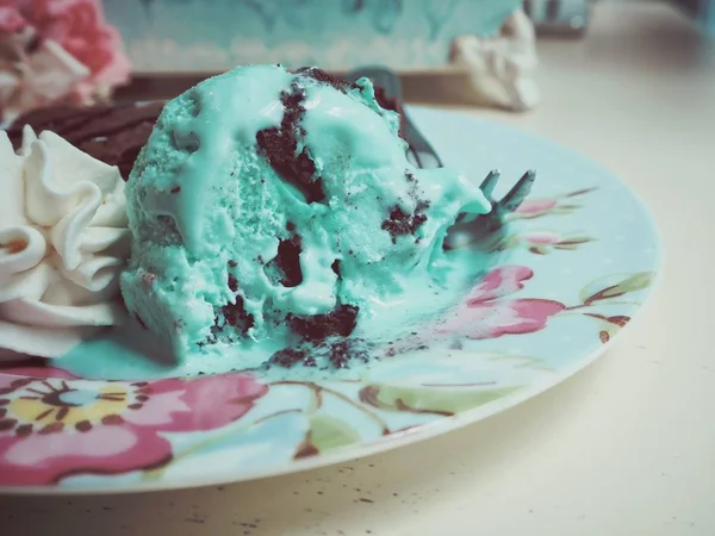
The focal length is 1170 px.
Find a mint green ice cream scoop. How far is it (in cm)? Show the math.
Location: (283, 212)
Opposite edges: (136, 241), (476, 184)
Size in pixels = √((476 − 136)² + (241 − 184)²) = 345 px
Actual size ≈ 6.7 cm
Depth = focal length × actual size / size in pixels = 1170 × 6.7 / 345 = 22.7 cm
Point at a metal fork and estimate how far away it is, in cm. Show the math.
Location: (434, 160)
Opposite edges: (360, 69), (501, 226)
Size in pixels = √((501 − 360)² + (226 − 69)²) = 211 px
Actual size ≈ 4.9 cm
Depth = focal length × actual size / size in pixels = 1170 × 4.9 / 211 = 27.2 cm
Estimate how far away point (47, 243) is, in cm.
22.8
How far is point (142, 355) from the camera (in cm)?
22.2
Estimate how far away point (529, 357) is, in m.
0.201
